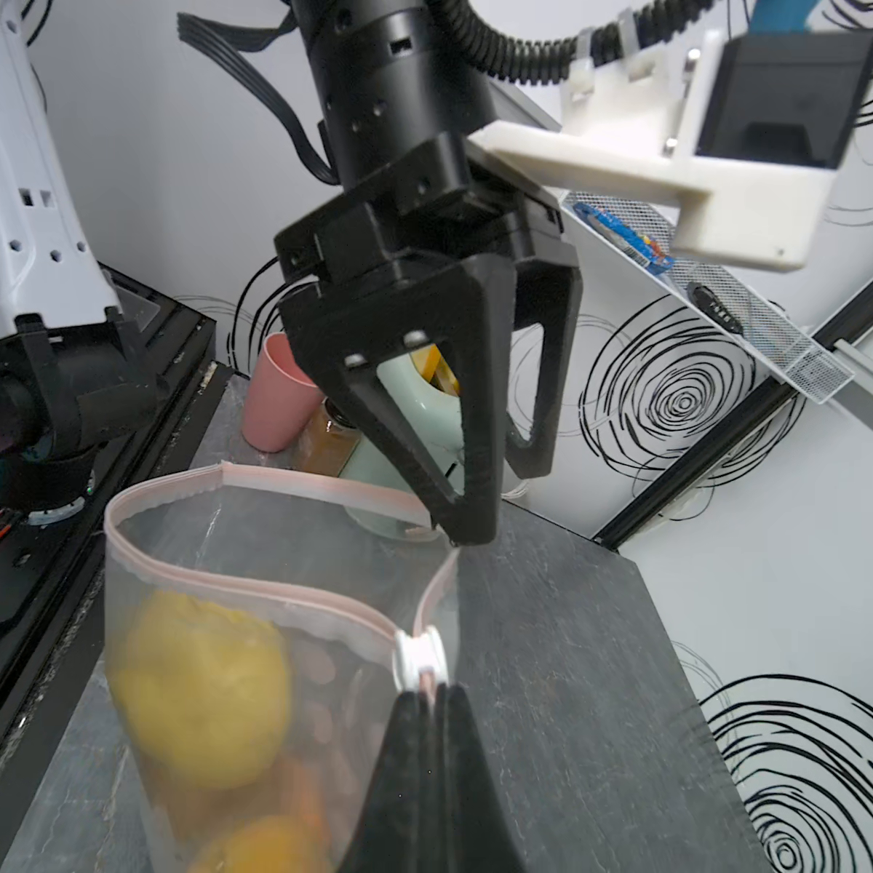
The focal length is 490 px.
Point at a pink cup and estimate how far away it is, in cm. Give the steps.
Position in the image: (284, 395)
Edges: (250, 383), (315, 409)
Apparent span = √((315 - 250)² + (409 - 383)²) = 70 px
Real span ≈ 6.8 cm
Distance from the camera = focal length × real span / apparent span = 490 × 6.8 / 70 = 47.6 cm
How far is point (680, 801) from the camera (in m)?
0.523
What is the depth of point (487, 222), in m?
0.145
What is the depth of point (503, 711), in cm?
47.2
